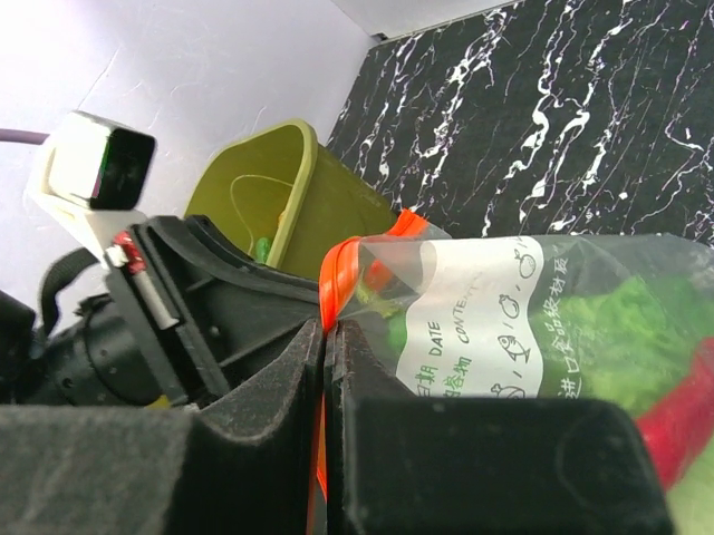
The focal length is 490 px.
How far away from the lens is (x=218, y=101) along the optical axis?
2.350ft

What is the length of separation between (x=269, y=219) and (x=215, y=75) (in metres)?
0.225

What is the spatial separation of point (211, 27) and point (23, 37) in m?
0.235

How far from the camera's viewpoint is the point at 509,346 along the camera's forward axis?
17.2cm

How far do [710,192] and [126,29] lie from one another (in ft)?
2.230

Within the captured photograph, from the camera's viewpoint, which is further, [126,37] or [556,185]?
[126,37]

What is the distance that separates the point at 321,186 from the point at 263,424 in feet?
1.372

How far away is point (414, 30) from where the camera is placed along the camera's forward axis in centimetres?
76.1

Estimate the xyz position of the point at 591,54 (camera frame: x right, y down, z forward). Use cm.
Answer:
(23.3, -21.2, 48.0)

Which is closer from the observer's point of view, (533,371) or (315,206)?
(533,371)

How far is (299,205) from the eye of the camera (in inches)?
17.62

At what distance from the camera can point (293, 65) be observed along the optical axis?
2.550ft

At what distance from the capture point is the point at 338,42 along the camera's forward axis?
817mm

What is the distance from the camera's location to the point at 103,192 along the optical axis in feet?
0.738

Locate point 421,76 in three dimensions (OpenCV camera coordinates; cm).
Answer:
(9.0, -26.8, 67.9)

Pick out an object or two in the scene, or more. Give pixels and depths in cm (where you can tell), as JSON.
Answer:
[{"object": "red pepper", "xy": [686, 399]}, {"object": "bag", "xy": [561, 323]}, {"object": "zipper strip", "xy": [339, 273], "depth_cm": 13.7}]

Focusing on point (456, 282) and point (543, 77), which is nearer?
point (456, 282)

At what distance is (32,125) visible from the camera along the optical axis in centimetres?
59.0
